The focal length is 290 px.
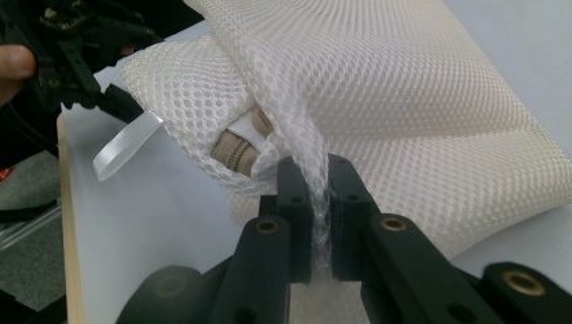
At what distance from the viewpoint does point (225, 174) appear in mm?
123

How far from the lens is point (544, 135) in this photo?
7.06 inches

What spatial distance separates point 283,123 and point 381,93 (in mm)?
69

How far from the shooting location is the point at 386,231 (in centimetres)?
6.7

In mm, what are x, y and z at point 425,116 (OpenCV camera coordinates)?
(79, -25, 164)

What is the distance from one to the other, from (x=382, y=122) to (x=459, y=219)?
60 millimetres

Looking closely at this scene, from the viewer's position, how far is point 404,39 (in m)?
0.173

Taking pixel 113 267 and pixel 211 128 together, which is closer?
pixel 211 128

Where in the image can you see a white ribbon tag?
[124, 145]

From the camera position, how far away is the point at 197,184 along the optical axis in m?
0.242

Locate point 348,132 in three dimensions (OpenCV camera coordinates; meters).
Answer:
(0.032, -0.015, 0.150)

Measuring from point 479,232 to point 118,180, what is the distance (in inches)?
10.85

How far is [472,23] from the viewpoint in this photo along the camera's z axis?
288 millimetres

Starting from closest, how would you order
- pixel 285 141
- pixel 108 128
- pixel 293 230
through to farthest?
1. pixel 293 230
2. pixel 285 141
3. pixel 108 128

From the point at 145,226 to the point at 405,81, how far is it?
0.211 metres

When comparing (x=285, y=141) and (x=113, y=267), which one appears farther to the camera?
(x=113, y=267)

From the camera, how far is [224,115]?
122 mm

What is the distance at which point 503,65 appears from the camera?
0.811 ft
